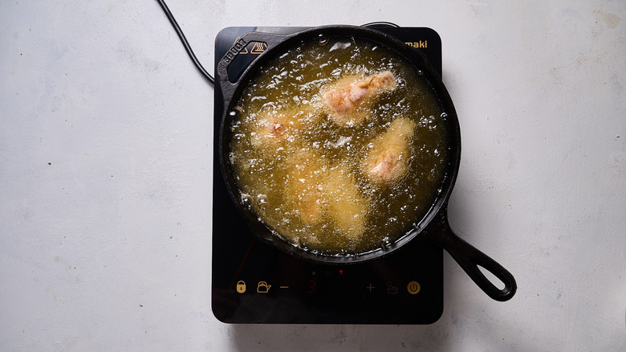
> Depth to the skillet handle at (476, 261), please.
69.0 cm
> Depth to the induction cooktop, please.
77.3 cm
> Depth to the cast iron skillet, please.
67.9 cm
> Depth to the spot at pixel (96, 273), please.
82.9 cm
